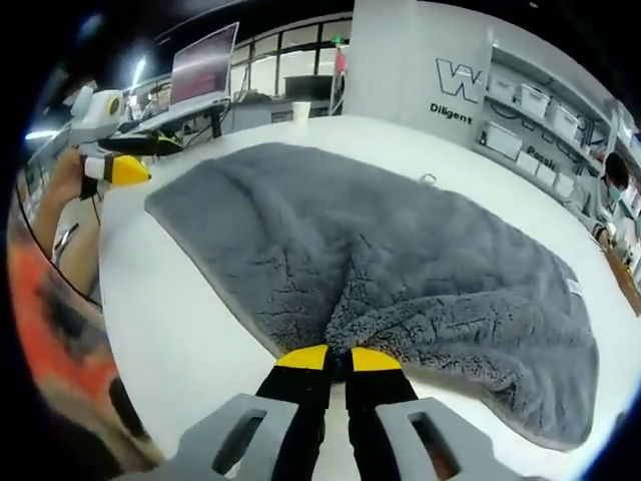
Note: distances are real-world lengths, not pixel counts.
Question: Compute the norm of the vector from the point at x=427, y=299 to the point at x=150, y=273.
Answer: 24.5 cm

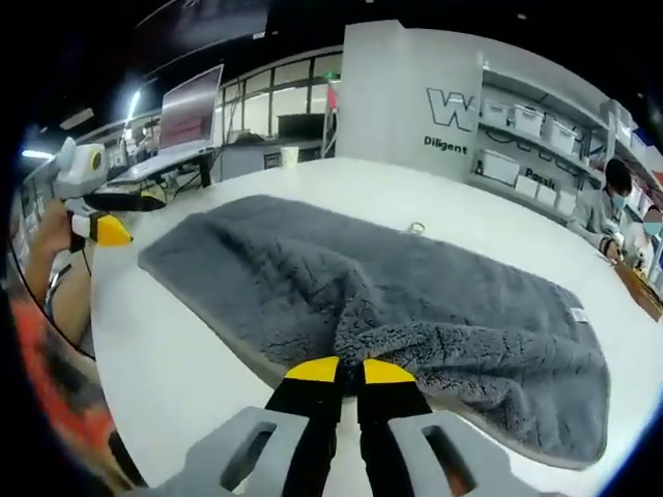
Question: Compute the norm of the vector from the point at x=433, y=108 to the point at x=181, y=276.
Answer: 279.1 cm

